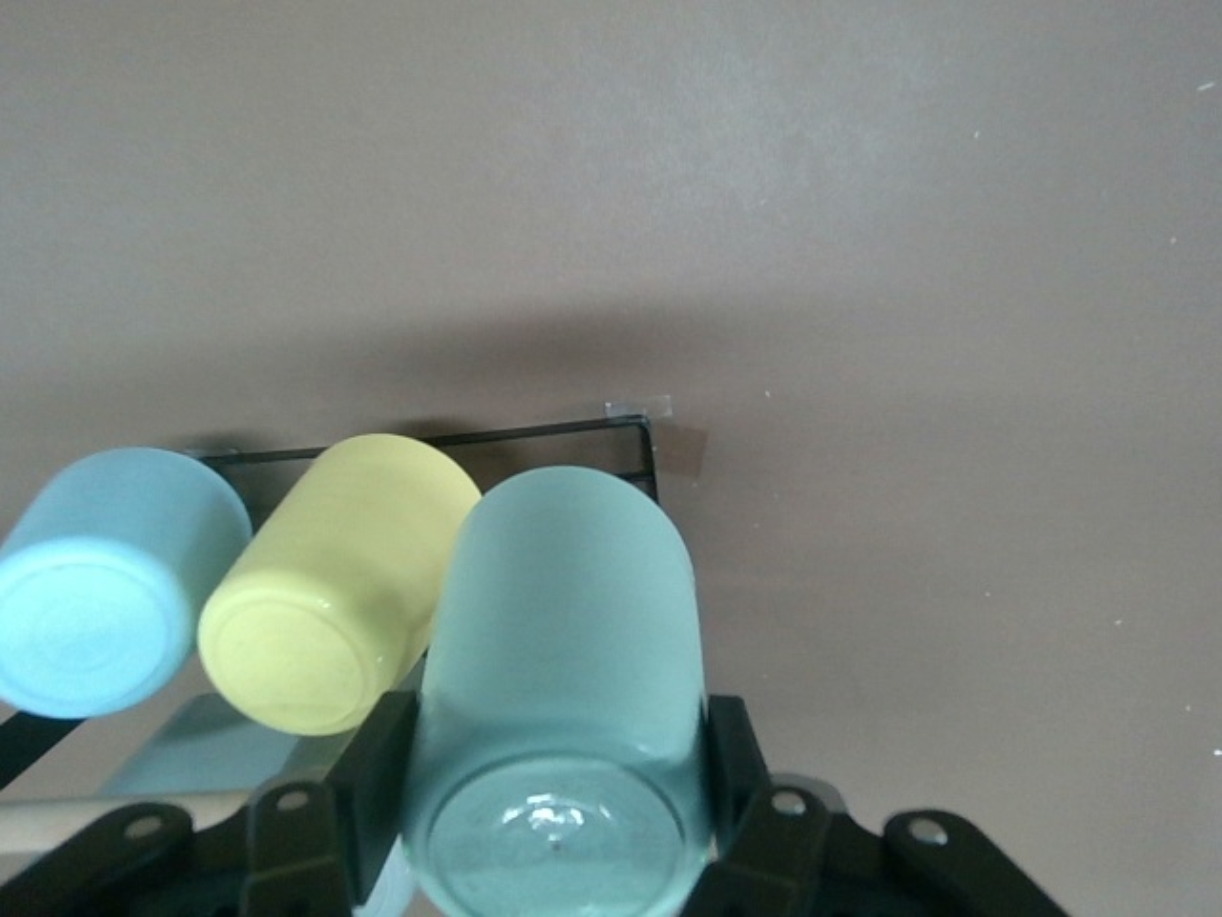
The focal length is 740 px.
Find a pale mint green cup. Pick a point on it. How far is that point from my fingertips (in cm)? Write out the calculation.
Where the fingertips would meet: at (567, 730), depth ≈ 16.4 cm
Pale mint green cup: at (558, 709), depth ≈ 13.0 cm
Forward = object depth − fingertip depth = 13.0 − 16.4 = -3.4 cm
Right of the fingertips ≈ 0.1 cm
Down from the fingertips ≈ -1.6 cm
Total distance = √(forward² + right² + down²) = √((-3.4)² + 0.1² + (-1.6)²) = 3.8 cm
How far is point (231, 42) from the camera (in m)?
0.304
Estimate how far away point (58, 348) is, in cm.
34.8
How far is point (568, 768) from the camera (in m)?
0.125
